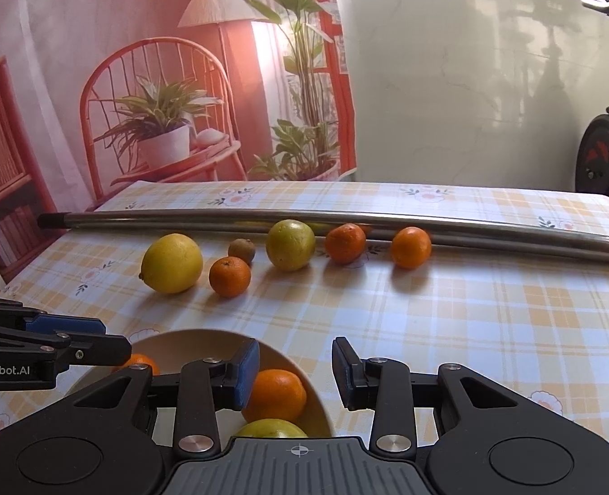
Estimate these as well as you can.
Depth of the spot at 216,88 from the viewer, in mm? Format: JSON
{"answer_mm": 808}
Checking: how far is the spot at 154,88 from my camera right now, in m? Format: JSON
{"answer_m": 0.694}
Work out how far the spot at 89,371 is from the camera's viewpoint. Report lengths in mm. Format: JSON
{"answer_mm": 200}
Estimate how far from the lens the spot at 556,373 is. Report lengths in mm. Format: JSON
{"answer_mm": 175}
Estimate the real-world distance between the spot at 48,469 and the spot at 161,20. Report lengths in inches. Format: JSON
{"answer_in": 35.1}
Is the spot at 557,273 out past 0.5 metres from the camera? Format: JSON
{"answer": false}
